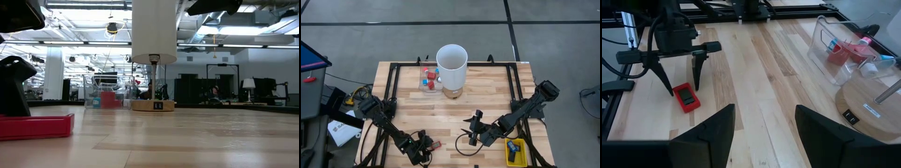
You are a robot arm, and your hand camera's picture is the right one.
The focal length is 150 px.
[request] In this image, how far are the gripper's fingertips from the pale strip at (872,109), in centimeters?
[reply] 30.7
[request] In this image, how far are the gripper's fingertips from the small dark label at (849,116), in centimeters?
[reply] 27.9
